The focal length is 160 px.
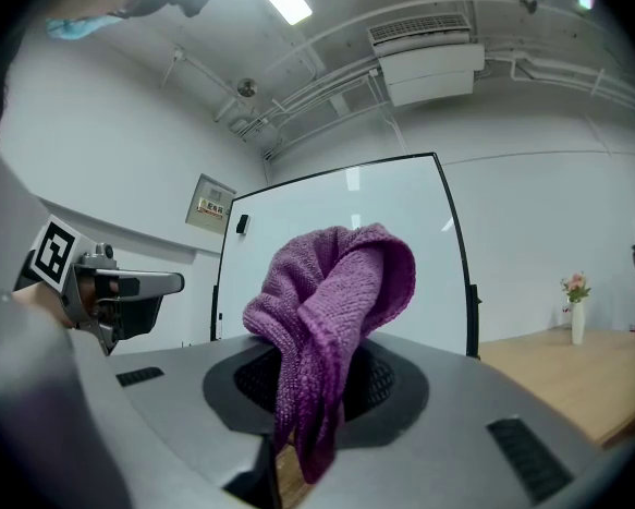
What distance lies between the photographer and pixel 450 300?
0.46 meters

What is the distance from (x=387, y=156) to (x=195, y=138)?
2059 mm

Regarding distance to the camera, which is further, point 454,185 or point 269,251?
point 454,185

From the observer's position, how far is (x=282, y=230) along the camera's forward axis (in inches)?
31.17

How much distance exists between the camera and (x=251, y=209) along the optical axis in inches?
36.27

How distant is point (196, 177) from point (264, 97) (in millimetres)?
1215

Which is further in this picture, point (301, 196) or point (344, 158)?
point (344, 158)

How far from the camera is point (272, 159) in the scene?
7.443 ft

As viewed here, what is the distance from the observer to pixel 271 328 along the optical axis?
0.07 m

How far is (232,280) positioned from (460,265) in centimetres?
104.7

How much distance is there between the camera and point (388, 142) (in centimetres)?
140.0

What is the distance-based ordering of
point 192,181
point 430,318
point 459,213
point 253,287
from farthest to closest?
point 192,181, point 459,213, point 253,287, point 430,318

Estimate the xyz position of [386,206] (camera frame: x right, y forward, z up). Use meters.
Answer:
(0.278, 0.621, 0.193)

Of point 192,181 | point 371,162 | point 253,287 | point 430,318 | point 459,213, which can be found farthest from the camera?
point 192,181

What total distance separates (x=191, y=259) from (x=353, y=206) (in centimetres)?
158.8

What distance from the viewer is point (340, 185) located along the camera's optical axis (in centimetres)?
72.2

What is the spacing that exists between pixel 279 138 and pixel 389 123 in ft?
4.71

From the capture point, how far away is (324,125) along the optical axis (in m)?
1.72

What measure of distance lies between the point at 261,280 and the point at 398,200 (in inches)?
28.03

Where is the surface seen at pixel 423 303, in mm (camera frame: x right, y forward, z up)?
(364, 501, -173)

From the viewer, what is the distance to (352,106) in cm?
159.8

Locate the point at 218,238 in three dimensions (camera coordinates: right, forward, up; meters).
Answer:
(-1.059, 1.608, 0.167)

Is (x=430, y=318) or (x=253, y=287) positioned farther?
(x=253, y=287)
